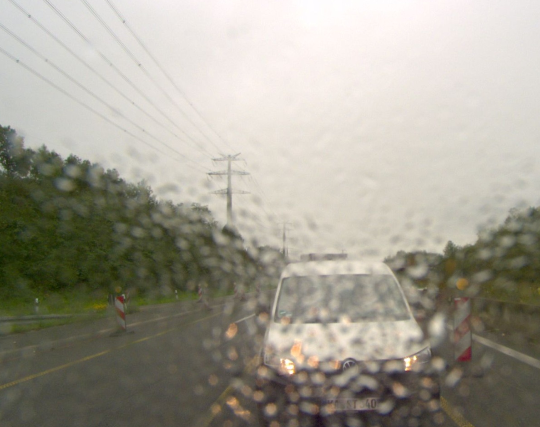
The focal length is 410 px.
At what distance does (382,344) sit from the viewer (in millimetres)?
3830

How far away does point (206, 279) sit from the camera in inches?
2158

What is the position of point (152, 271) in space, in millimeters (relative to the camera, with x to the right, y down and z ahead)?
(-11694, 6105, 42933)

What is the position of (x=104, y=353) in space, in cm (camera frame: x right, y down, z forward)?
(-399, 342, 1012)

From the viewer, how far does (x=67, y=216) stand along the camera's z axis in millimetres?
42169

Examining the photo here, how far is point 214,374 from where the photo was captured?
723 centimetres

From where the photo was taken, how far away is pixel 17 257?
103 ft

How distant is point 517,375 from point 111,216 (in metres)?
48.8

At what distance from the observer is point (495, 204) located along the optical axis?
239 inches

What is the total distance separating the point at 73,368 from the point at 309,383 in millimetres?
6799

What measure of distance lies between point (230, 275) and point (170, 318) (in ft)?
146

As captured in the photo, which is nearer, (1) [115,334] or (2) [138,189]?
(1) [115,334]

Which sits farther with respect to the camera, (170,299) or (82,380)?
(170,299)

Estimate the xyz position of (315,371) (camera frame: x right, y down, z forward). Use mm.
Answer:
(402, 1371, 3423)

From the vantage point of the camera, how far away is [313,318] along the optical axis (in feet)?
18.3

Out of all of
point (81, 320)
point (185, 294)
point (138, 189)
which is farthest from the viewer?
point (138, 189)

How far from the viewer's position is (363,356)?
3.61 m

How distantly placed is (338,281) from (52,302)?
30.4 meters

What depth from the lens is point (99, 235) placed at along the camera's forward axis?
38.6m

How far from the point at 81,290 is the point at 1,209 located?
24.9 feet

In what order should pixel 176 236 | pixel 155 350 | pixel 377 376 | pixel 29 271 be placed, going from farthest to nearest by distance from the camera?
pixel 176 236 → pixel 29 271 → pixel 155 350 → pixel 377 376

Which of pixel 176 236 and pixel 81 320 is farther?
pixel 176 236

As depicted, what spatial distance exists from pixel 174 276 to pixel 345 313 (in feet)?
136
